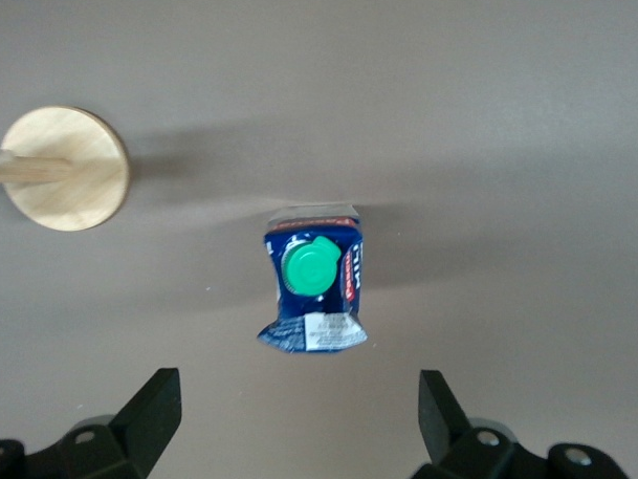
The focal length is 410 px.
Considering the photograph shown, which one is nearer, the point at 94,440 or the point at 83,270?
the point at 94,440

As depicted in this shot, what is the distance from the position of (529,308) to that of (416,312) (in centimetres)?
12.9

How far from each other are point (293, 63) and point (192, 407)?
0.392m

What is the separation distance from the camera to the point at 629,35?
0.402 metres

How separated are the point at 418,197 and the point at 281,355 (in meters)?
0.231

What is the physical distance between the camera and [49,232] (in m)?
0.429

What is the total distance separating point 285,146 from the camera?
41.6 cm

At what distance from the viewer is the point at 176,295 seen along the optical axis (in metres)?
0.443

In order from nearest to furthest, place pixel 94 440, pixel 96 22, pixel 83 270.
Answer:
pixel 94 440, pixel 96 22, pixel 83 270

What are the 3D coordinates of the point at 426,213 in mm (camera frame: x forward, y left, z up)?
(431, -115, 28)

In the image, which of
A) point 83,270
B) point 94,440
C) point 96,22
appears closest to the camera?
point 94,440

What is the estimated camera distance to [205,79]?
40.3cm

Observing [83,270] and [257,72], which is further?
[83,270]

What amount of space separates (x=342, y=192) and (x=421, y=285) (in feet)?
0.443

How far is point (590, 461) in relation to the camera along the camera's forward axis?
9.1 cm

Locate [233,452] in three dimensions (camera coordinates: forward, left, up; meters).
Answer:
(0.478, 0.101, -0.251)

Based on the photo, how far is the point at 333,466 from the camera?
0.483 m

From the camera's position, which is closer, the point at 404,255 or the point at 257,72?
the point at 257,72

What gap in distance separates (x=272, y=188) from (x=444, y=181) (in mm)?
180

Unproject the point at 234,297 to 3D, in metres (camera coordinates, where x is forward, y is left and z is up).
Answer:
(0.444, 0.092, -0.063)

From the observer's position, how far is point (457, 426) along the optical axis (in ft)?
0.373

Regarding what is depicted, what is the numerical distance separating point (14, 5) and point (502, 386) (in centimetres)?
64.4

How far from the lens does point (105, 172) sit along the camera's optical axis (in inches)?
16.14
